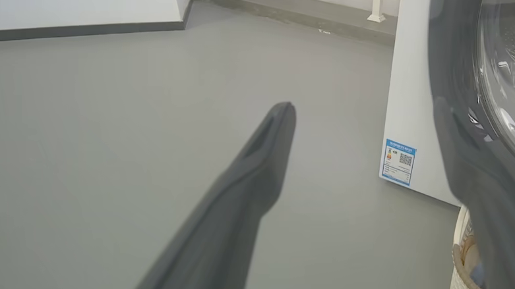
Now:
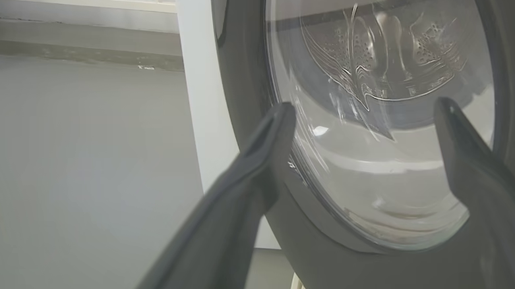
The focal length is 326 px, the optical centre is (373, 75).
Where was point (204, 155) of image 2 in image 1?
[392, 103]
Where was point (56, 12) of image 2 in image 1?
out of view
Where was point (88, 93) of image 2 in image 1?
[283, 45]
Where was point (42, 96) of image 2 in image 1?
[253, 42]
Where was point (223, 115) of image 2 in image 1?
[417, 73]
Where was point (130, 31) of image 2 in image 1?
[313, 1]
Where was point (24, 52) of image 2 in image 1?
[240, 8]
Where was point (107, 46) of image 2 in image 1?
[297, 10]
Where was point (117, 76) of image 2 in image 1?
[302, 35]
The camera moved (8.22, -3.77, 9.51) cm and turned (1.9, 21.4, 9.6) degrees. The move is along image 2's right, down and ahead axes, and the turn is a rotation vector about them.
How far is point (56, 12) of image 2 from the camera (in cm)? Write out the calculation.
Match in image 1: out of view, so can't triangulate
Depth by eye: about 138.8 cm
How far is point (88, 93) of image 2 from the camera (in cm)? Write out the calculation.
Match in image 1: (283, 45)
Lens distortion: too large to triangulate
Depth by eye: about 107.8 cm
